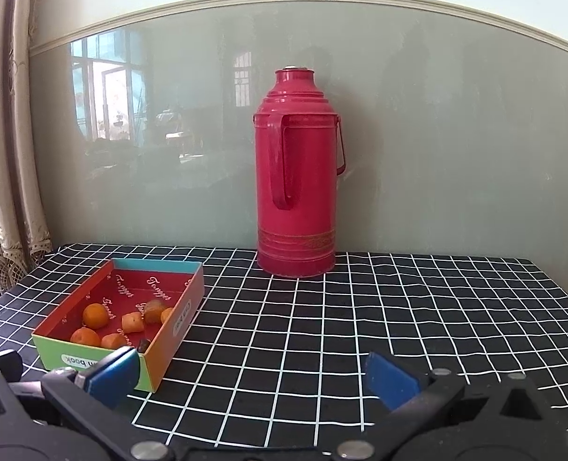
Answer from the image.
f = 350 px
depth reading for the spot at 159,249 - 29.3 inches.
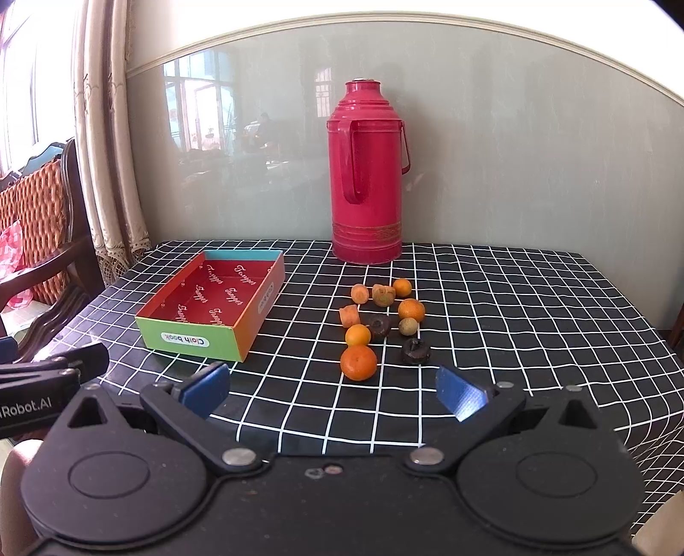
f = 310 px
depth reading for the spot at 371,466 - 2.1 inches.
